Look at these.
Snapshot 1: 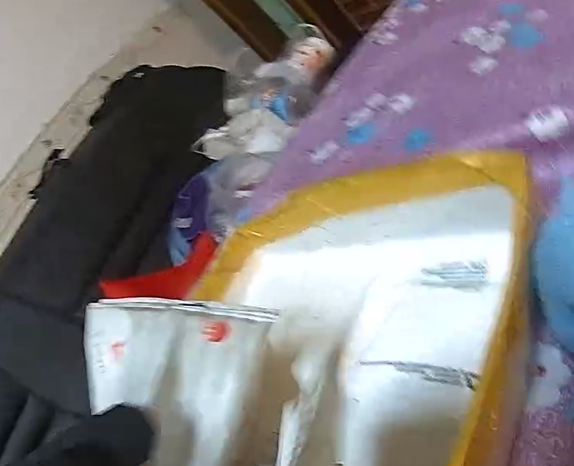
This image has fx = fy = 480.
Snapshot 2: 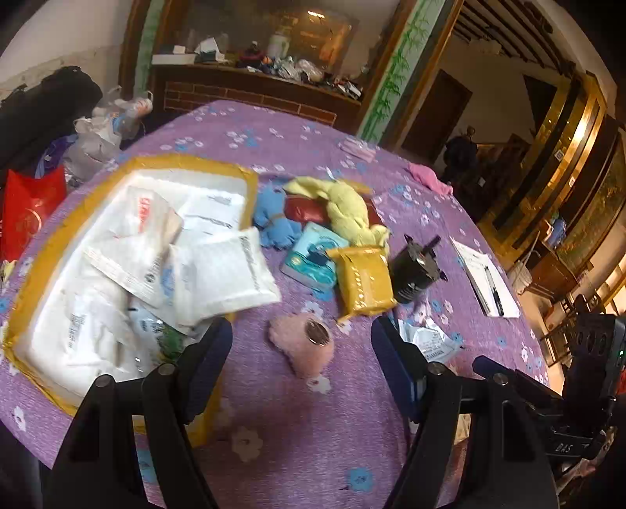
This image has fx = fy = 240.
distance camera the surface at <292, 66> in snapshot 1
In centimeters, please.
108.0
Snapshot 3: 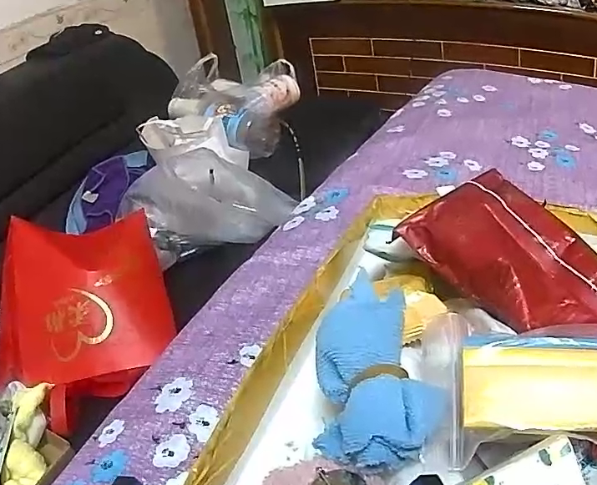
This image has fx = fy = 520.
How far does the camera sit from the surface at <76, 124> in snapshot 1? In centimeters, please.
137.1
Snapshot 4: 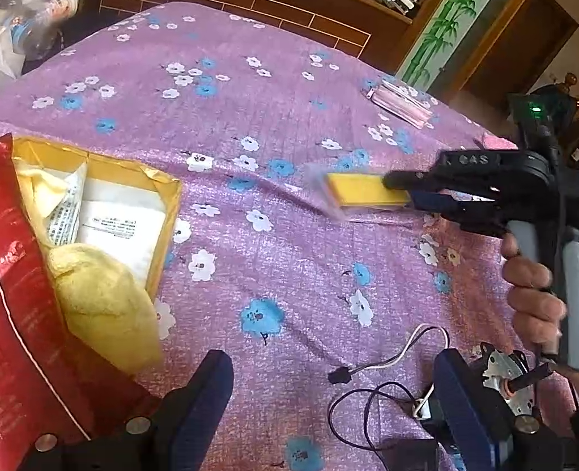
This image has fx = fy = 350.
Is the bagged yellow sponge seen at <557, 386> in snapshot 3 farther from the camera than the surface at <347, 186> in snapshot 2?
no
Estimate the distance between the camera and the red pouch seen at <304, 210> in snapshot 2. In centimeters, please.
30.4
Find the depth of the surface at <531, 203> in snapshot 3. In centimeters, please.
26.0
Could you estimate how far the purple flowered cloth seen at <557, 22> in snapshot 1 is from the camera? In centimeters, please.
31.9
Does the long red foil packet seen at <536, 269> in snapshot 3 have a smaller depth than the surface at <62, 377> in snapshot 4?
no
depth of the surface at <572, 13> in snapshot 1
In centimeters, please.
31.5
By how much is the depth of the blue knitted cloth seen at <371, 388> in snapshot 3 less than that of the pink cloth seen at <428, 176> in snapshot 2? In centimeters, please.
46.8
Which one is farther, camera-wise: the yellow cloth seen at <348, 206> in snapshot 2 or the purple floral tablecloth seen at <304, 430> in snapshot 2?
yellow cloth
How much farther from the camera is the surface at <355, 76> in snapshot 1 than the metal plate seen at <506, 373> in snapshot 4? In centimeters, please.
29.9
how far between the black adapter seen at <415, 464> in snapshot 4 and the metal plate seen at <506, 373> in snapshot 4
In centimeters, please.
7.6
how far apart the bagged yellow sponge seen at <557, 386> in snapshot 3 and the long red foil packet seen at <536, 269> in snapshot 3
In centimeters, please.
7.4
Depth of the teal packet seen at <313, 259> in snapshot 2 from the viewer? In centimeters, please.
25.4
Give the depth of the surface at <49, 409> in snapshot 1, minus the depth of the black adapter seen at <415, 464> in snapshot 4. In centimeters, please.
76.2
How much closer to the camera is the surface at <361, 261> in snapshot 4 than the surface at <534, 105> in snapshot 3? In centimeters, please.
35.8
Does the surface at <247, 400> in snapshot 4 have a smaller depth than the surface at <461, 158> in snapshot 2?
yes
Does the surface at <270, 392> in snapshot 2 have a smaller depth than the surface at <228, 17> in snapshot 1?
yes
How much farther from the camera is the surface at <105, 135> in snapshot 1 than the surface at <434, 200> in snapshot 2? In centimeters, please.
63.8
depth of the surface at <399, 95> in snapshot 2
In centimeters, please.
109.9
